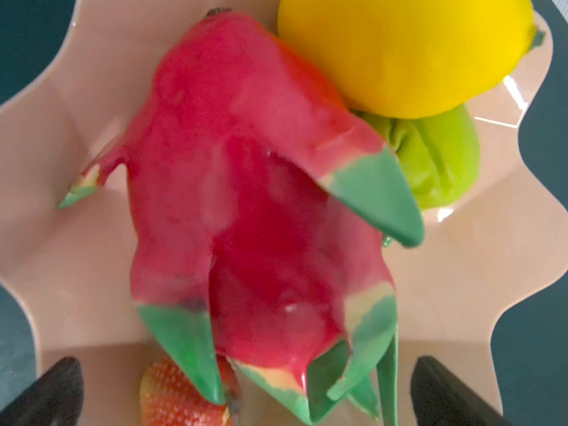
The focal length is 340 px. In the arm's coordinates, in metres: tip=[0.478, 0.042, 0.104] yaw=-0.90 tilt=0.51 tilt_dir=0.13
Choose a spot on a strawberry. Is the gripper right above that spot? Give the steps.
Strawberry: pixel (179, 415)
Going straight down, the gripper lands at: (230, 358)
Error right in the picture ≈ -0.014 m
Error up in the picture ≈ -0.023 m
Picture right, in the arm's axes = (cos(yaw), sin(yaw)) = (cos(-0.90), sin(-0.90)) = (0.622, -0.783)
Picture up, in the arm's axes = (-sin(yaw), cos(yaw)) = (0.783, 0.622)
Move = error right × picture right + error up × picture up = -0.014 × (0.622, -0.783) + (-0.023) × (0.783, 0.622) = (-0.027, -0.003) m
Goal = tip + move = (0.478, 0.042) + (-0.027, -0.003) = (0.451, 0.039) m
Length of the move = √((-0.027)² + (-0.003)²) = 0.027 m
Lined up (within 0.02 m)? 0.027 ≥ 0.02, so no
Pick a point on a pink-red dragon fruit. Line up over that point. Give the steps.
Pink-red dragon fruit: pixel (253, 219)
Going straight down, the gripper lands at: (230, 358)
Error right in the picture ≈ 0.003 m
Error up in the picture ≈ 0.044 m
Picture right, in the arm's axes = (cos(yaw), sin(yaw)) = (cos(-0.90), sin(-0.90)) = (0.622, -0.783)
Picture up, in the arm's axes = (-sin(yaw), cos(yaw)) = (0.783, 0.622)
Move = error right × picture right + error up × picture up = 0.003 × (0.622, -0.783) + 0.044 × (0.783, 0.622) = (0.036, 0.025) m
Goal = tip + move = (0.478, 0.042) + (0.036, 0.025) = (0.514, 0.067) m
Length of the move = √(0.036² + 0.025²) = 0.044 m
Lined up to begin with (within 0.02 m)? 0.044 ≥ 0.02, so no
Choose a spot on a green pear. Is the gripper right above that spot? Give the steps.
Green pear: pixel (439, 156)
Going straight down, the gripper lands at: (230, 358)
Error right in the picture ≈ 0.085 m
Error up in the picture ≈ 0.062 m
Picture right, in the arm's axes = (cos(yaw), sin(yaw)) = (cos(-0.90), sin(-0.90)) = (0.622, -0.783)
Picture up, in the arm's axes = (-sin(yaw), cos(yaw)) = (0.783, 0.622)
Move = error right × picture right + error up × picture up = 0.085 × (0.622, -0.783) + 0.062 × (0.783, 0.622) = (0.101, -0.028) m
Goal = tip + move = (0.478, 0.042) + (0.101, -0.028) = (0.579, 0.014) m
Length of the move = √(0.101² + (-0.028)²) = 0.105 m
Lined up (within 0.02 m)? 0.105 ≥ 0.02, so no
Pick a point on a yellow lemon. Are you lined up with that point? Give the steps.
Yellow lemon: pixel (405, 14)
Going straight down, the gripper lands at: (230, 358)
Error right in the picture ≈ 0.048 m
Error up in the picture ≈ 0.100 m
Picture right, in the arm's axes = (cos(yaw), sin(yaw)) = (cos(-0.90), sin(-0.90)) = (0.622, -0.783)
Picture up, in the arm's axes = (-sin(yaw), cos(yaw)) = (0.783, 0.622)
Move = error right × picture right + error up × picture up = 0.048 × (0.622, -0.783) + 0.100 × (0.783, 0.622) = (0.108, 0.025) m
Goal = tip + move = (0.478, 0.042) + (0.108, 0.025) = (0.586, 0.067) m
Length of the move = √(0.108² + 0.025²) = 0.111 m
Lined up (within 0.02 m)? 0.111 ≥ 0.02, so no
